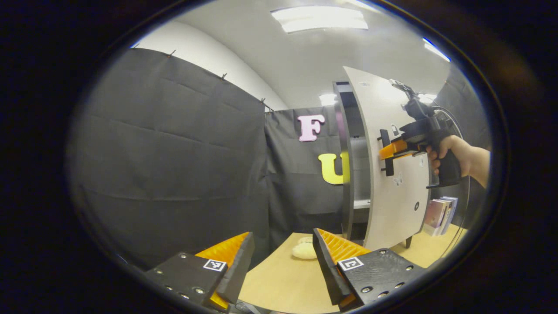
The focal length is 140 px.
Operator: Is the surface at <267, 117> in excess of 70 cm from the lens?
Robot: yes
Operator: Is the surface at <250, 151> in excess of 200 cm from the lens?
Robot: no
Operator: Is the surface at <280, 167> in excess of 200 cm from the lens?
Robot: no
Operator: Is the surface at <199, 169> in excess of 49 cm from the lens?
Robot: yes
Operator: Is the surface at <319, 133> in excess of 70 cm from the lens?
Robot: yes
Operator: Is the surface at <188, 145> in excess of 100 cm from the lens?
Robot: no
